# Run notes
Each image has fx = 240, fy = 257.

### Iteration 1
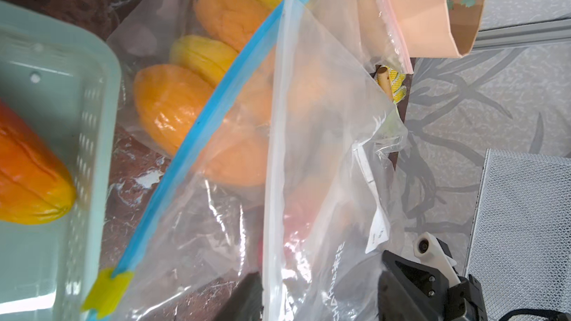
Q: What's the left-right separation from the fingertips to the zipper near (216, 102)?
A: 50 mm to the left
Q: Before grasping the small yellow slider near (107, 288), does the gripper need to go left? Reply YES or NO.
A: YES
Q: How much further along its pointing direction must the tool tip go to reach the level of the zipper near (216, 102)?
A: 50 mm

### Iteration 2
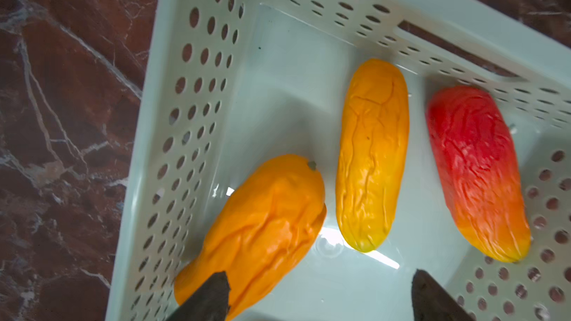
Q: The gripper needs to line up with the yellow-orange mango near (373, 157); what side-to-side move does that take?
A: 34 mm to the right
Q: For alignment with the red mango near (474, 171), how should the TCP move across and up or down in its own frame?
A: 98 mm to the right and 11 mm up
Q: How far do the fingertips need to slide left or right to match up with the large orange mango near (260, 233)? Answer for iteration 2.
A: 36 mm to the left
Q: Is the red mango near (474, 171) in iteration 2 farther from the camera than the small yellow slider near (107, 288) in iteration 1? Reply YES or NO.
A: YES
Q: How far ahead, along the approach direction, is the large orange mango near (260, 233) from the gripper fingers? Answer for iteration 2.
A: 46 mm
